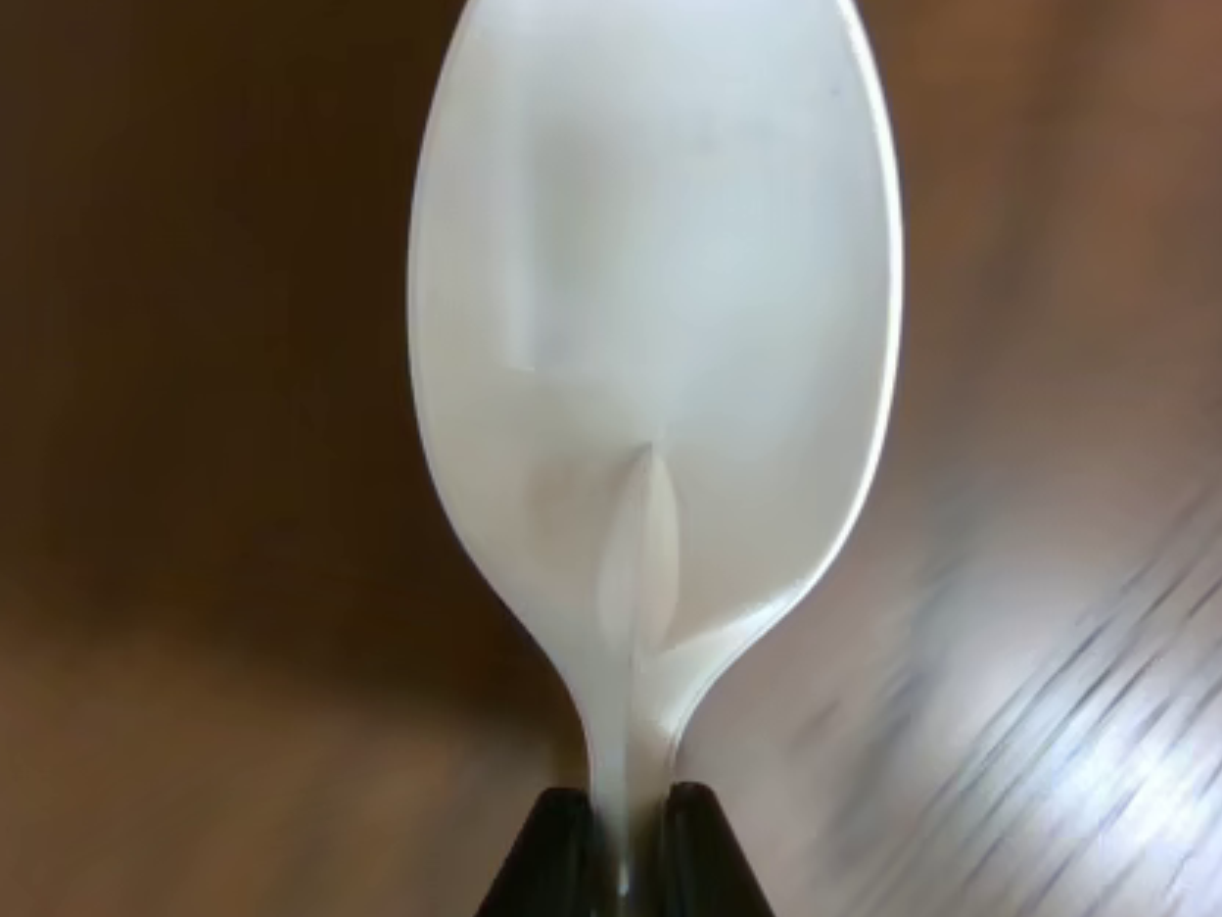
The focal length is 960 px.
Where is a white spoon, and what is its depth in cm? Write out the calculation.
Position in the image: (659, 265)
Edge pixels: (453, 520), (853, 520)
Size in pixels = 853 - 453 = 400 px
True size ≈ 3.6 cm
Depth = focal length * true size / size in pixels = 960 * 3.6 / 400 = 8.6 cm
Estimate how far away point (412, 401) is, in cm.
9.2
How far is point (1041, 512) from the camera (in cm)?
9.6
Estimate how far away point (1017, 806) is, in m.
0.106
